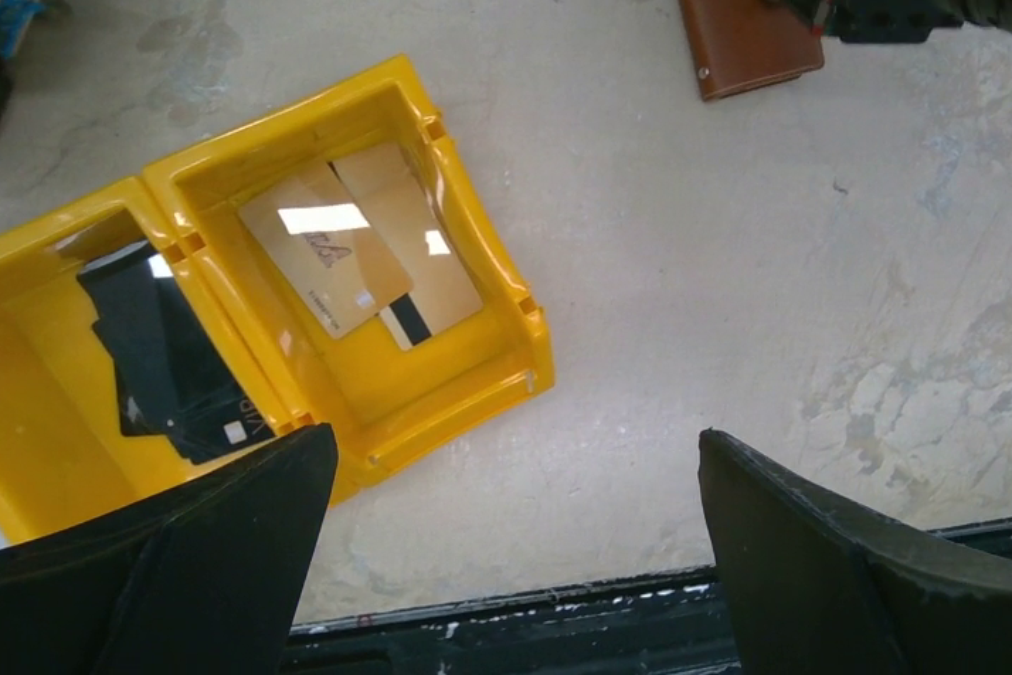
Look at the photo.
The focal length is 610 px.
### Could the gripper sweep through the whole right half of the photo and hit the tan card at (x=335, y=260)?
no

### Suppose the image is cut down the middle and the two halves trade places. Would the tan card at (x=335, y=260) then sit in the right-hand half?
yes

